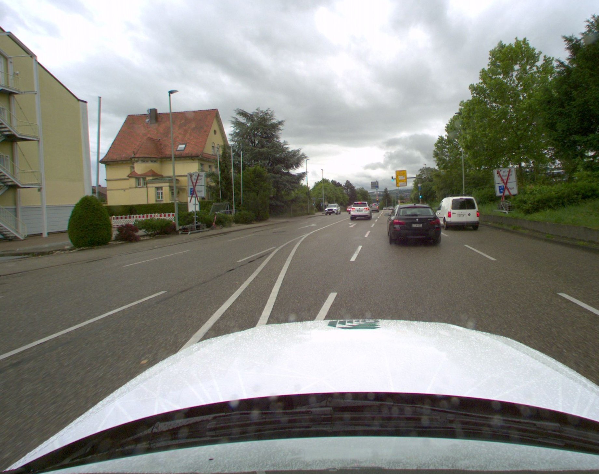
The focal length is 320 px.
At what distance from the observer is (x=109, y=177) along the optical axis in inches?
1940

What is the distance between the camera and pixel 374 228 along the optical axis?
18280mm

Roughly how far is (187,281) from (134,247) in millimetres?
10735

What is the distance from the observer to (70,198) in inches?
1130

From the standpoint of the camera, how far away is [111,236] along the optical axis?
16723mm

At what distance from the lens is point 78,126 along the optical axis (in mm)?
29068

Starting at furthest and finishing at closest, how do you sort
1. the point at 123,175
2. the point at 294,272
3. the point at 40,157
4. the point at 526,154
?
1. the point at 123,175
2. the point at 40,157
3. the point at 526,154
4. the point at 294,272

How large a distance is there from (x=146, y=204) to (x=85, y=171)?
828 cm

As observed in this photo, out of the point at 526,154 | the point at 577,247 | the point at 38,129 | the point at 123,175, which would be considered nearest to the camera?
the point at 577,247

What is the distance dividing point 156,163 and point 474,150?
41.3 metres

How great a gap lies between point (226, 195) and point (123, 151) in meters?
24.6

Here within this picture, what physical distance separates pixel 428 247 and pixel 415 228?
781mm

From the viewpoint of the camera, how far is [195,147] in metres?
46.7

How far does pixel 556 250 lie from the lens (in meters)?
8.39

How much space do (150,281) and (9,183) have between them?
23.9 metres

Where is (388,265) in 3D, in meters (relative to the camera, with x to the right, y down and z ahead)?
(2.17, 0.67, 7.49)

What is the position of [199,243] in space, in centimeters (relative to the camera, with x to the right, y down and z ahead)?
(-450, 22, 1579)

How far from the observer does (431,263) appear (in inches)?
291

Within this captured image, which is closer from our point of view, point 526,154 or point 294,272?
point 294,272

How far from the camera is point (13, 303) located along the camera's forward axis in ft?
22.1

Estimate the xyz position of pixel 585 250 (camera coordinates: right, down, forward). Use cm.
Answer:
(848, 46, 823)

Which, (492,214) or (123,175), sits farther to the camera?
(123,175)
